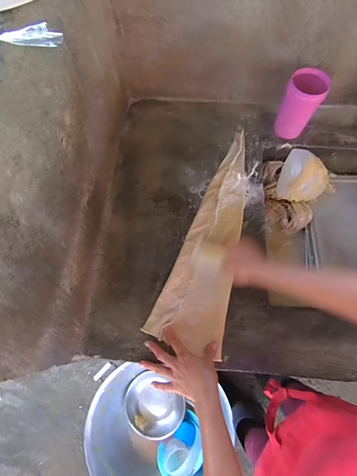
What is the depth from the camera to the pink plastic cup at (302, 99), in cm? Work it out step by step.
Edge pixels: (317, 68), (282, 138)
True span across the line of sight ~ 19.4 cm
Span in the image = sqrt((317 - 282)**2 + (138 - 68)**2) = 78 px
Focal length ~ 260 px
Depth = focal length * true span / span in the image = 260 * 19.4 / 78 = 64.7 cm
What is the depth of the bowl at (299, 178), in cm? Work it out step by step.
Edge pixels: (276, 182), (329, 182)
True span across the line of sight ~ 14.6 cm
Span in the image = 329 - 276 = 53 px
Depth = focal length * true span / span in the image = 260 * 14.6 / 53 = 71.6 cm
